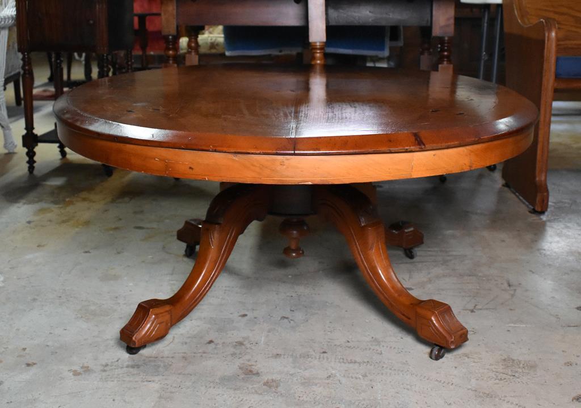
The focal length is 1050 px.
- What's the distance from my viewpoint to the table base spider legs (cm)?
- around 270 cm
